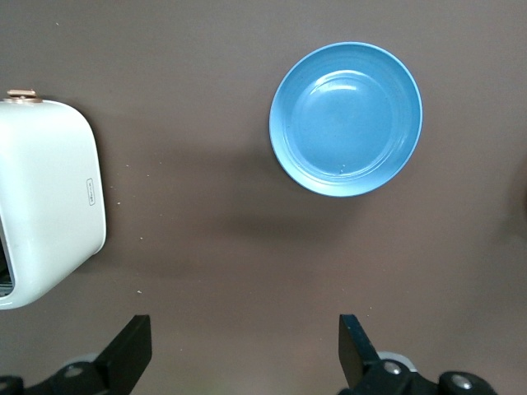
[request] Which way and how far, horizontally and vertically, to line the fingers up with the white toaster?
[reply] 235 millimeters left / 40 millimeters up
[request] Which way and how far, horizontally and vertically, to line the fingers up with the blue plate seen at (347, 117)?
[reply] 120 millimeters right / 152 millimeters up
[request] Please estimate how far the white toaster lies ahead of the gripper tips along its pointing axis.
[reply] 202 millimeters
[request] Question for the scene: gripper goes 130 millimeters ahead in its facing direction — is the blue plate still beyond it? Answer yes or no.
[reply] yes
